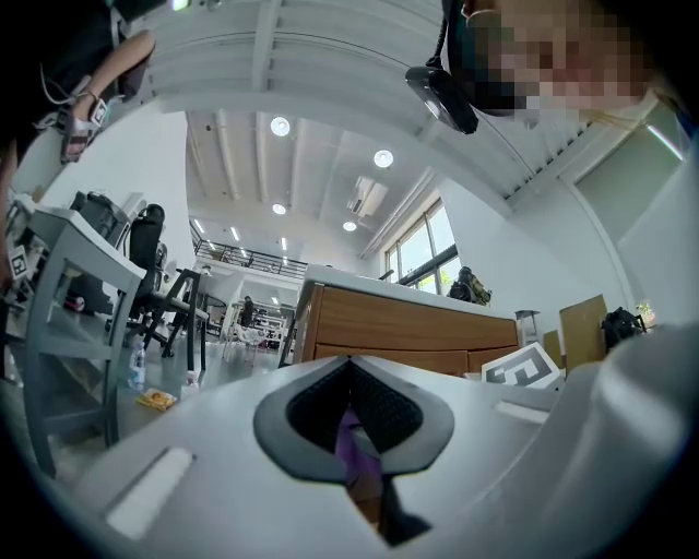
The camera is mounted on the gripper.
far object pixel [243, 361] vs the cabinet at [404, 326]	pixel [243, 361]
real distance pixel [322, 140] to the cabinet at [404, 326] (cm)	620
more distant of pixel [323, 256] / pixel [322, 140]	pixel [323, 256]
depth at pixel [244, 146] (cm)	460
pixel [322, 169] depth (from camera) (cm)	547
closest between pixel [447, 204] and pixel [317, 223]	pixel [447, 204]
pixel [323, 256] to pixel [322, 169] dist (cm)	363
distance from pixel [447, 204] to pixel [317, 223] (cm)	578
